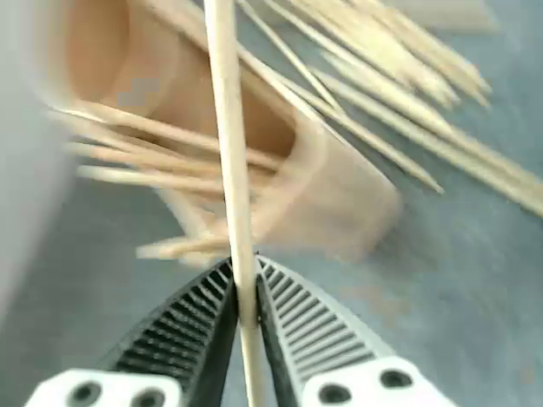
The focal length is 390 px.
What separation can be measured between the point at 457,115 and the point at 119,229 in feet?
1.22

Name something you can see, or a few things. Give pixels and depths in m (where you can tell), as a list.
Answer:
- grey carpet [478,281]: 0.260 m
- basket [348,199]
- single held chopstick [225,124]

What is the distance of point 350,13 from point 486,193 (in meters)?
0.18

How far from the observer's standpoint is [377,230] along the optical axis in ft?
0.98

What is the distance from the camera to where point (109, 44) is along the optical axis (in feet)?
0.71

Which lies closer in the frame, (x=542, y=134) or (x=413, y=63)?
(x=542, y=134)

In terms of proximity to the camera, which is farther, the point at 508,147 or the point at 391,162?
the point at 391,162

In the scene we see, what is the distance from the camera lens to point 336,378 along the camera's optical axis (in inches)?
2.90

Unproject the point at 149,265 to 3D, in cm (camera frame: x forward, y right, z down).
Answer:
(42.6, -13.2, 6.7)

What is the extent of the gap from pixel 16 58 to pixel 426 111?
39.8 centimetres

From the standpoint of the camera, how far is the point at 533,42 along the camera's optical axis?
25.6 centimetres

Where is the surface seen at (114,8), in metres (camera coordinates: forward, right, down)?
(0.205, -0.082, -0.102)

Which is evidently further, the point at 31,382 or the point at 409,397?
the point at 31,382

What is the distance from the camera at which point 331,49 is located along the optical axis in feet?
1.09

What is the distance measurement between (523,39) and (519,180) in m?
0.09

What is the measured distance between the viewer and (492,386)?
24.8cm

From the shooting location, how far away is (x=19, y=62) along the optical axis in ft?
1.32

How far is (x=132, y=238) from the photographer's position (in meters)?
0.45
